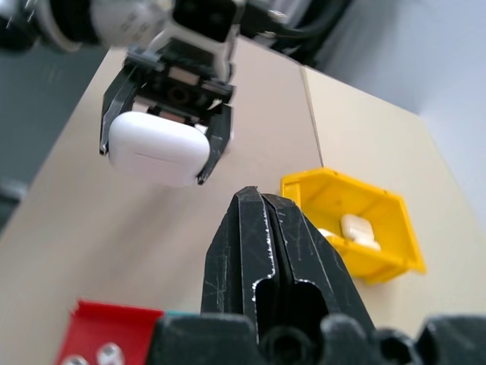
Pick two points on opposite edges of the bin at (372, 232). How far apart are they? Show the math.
Actual span ~ 16.3 cm
Endpoints: (318, 169), (406, 271)
Span in the image = sqrt((406 - 318)**2 + (271 - 169)**2) = 135 px
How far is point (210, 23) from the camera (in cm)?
18.5
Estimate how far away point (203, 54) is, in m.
0.19
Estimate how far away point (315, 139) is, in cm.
56.6
